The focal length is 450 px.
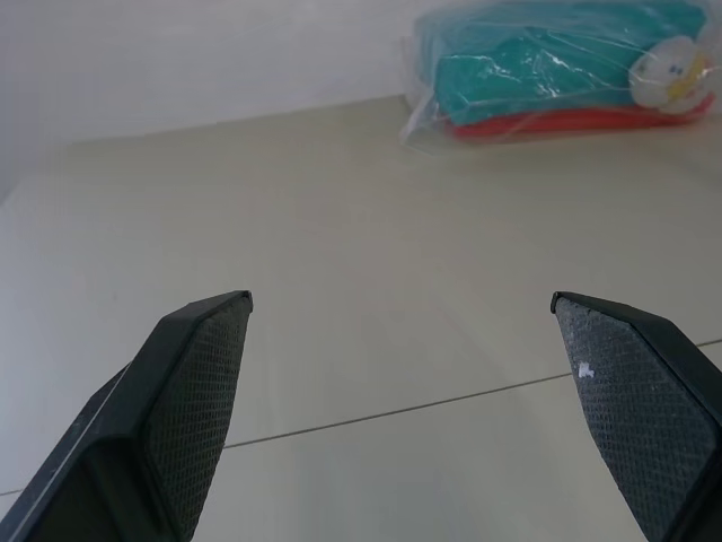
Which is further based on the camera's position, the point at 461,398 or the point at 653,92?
the point at 653,92

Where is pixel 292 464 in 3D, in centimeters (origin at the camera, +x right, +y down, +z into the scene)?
(-3.0, 8.6, 19.8)

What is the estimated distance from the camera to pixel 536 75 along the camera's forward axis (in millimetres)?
383

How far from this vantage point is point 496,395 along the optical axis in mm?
215

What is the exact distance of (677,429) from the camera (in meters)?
0.063

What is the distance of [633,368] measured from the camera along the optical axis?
0.073 m

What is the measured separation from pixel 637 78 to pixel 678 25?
0.171 ft

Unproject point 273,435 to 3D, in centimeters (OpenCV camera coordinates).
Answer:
(-4.1, 7.8, 21.1)

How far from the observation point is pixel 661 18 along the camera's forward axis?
0.371 m

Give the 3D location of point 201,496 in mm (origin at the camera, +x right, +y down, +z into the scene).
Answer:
(-26, 37, 72)

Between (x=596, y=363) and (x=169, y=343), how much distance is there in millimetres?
77

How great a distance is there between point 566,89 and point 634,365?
1.253 feet

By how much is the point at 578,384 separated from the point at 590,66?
0.380 meters

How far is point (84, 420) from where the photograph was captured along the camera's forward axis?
60 millimetres

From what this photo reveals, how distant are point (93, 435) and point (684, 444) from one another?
7.9 centimetres

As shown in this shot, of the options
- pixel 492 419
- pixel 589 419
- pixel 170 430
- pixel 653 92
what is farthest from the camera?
pixel 653 92

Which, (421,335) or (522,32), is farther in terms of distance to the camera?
(522,32)

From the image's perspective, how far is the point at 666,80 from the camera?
0.365 meters

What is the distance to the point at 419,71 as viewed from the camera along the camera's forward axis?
44.6 centimetres

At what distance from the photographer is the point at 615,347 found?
0.258 feet

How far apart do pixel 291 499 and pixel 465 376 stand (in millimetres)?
101

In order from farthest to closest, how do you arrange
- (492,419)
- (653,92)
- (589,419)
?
(653,92), (492,419), (589,419)

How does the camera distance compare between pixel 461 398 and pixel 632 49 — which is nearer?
pixel 461 398
